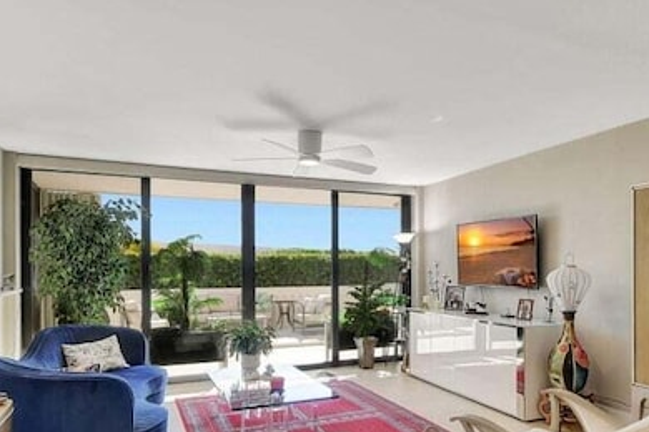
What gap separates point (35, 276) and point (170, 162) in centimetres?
183

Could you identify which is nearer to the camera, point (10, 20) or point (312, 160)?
point (10, 20)

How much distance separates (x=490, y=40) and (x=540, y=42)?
26 centimetres

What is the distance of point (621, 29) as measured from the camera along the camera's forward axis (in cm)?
237

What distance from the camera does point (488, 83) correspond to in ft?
10.2

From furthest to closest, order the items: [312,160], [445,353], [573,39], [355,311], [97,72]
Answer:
[355,311] → [445,353] → [312,160] → [97,72] → [573,39]

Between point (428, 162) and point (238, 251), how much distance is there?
2.52 metres

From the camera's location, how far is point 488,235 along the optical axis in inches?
208

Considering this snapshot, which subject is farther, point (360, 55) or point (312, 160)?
point (312, 160)

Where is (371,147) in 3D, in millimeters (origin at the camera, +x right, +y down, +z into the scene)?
(456, -637, 4677)

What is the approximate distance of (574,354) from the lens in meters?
3.84

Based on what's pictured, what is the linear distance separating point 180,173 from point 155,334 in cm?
187

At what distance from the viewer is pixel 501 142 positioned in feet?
14.7

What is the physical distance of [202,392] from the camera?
204 inches

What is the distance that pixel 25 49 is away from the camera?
2.80m

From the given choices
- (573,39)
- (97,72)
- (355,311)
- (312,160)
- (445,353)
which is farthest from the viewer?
(355,311)

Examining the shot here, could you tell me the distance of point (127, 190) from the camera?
5.83m

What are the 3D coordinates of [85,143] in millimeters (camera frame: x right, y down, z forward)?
(-2197, -653, 4821)

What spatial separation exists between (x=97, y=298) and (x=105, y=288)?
121mm

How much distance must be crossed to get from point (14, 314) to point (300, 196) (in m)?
3.33

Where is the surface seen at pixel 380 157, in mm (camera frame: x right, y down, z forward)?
(585, -597, 5116)

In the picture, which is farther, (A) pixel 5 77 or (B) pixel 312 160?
(B) pixel 312 160

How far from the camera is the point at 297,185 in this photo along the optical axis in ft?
20.7
